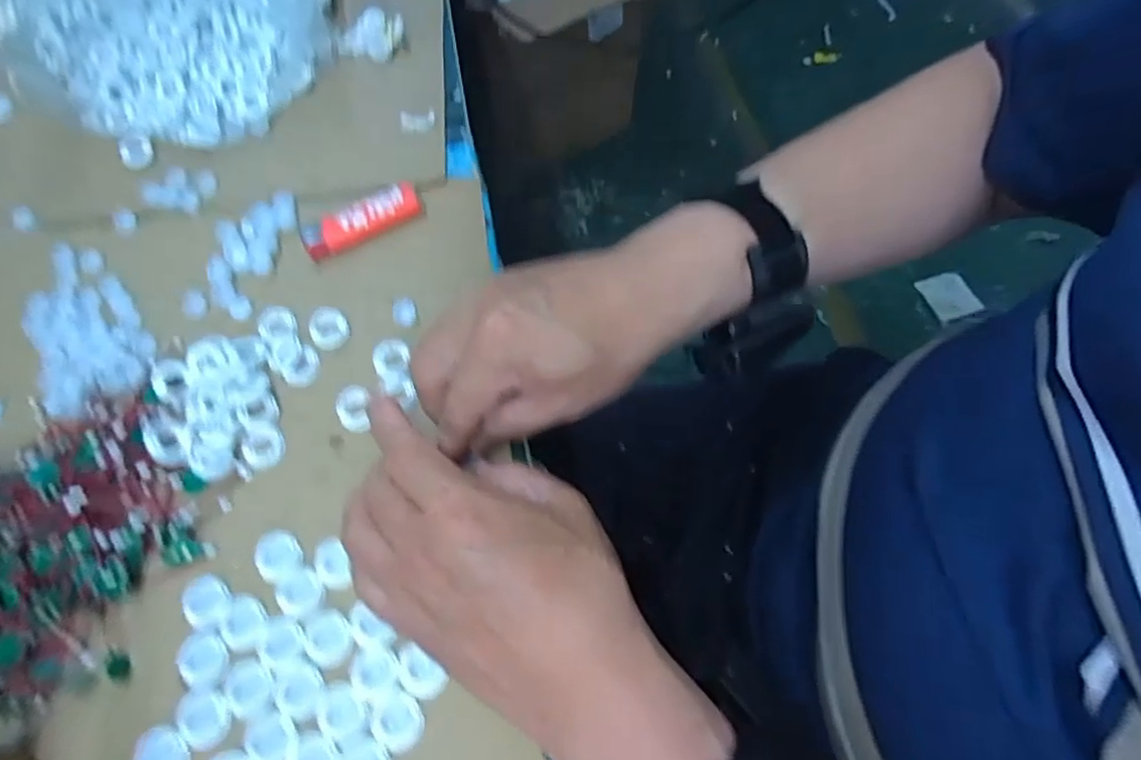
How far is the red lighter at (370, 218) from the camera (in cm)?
42.5
